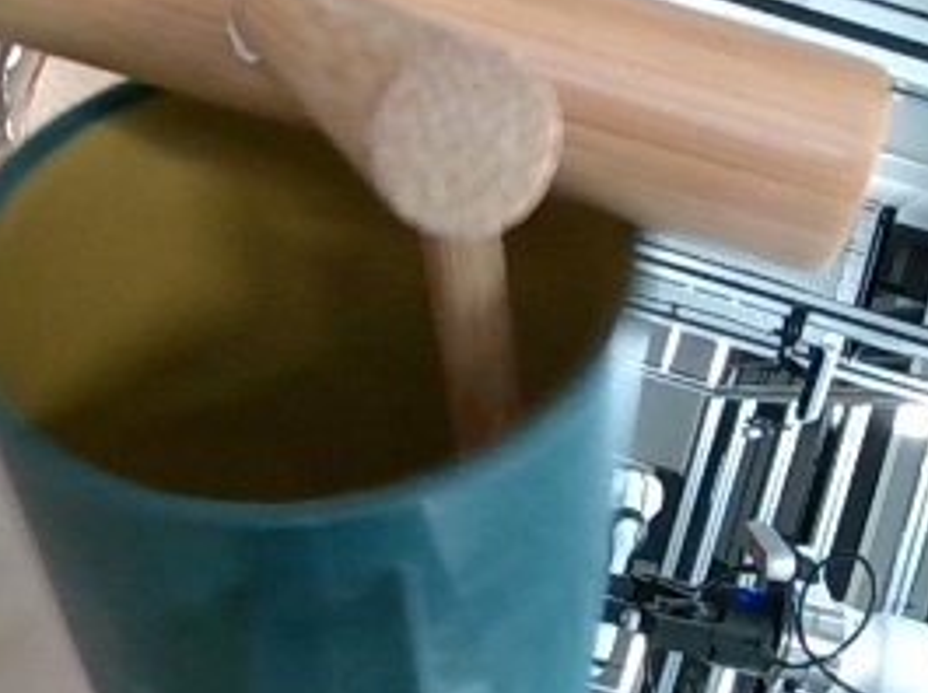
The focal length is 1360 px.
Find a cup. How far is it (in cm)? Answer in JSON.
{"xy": [190, 341], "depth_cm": 19.9}
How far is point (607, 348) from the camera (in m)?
0.142
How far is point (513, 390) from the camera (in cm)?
16.5
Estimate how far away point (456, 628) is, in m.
0.140
